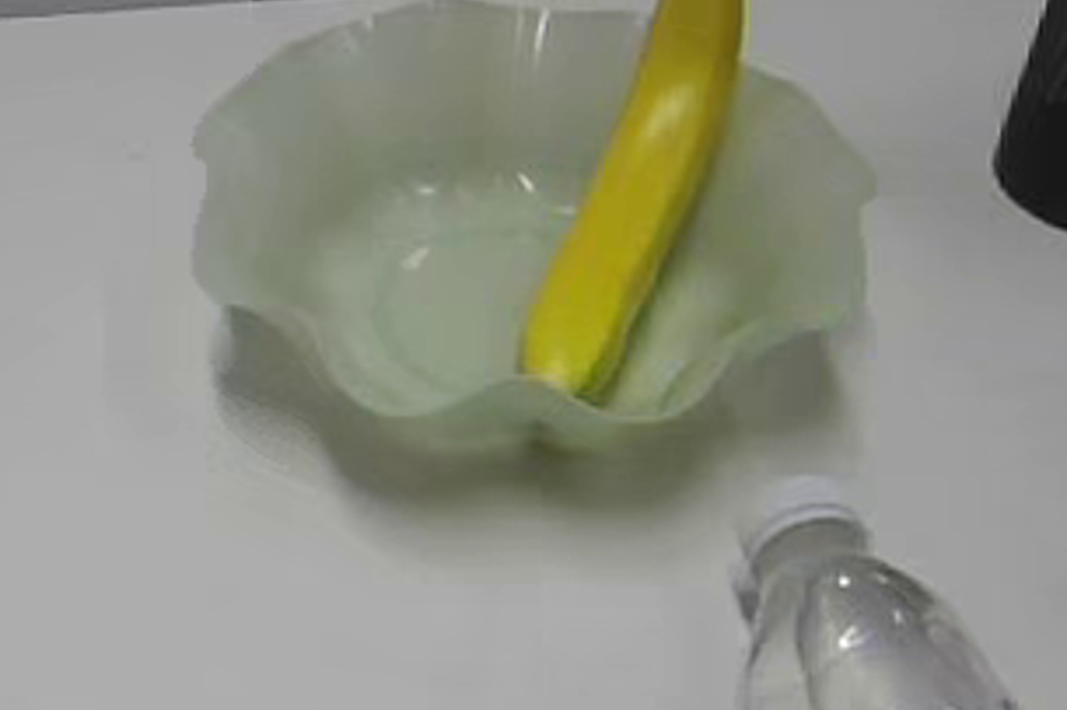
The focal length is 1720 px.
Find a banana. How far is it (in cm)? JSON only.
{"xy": [662, 141], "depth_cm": 54.9}
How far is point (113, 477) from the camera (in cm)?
51.1
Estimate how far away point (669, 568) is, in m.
0.489
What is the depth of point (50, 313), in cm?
56.4
